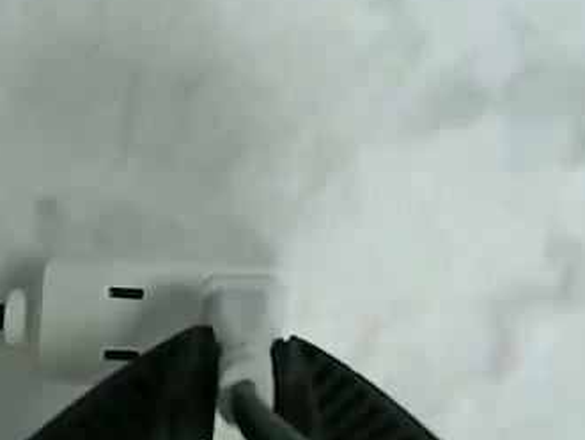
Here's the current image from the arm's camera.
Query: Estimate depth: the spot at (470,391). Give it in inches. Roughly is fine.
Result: 7 in
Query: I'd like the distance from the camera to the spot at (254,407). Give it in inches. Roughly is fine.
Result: 5 in
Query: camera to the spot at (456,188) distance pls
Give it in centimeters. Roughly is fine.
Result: 17 cm
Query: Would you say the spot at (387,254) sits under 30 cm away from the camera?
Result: yes
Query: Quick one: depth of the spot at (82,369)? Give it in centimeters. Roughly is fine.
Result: 16 cm
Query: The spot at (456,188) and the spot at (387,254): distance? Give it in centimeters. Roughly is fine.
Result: 2 cm
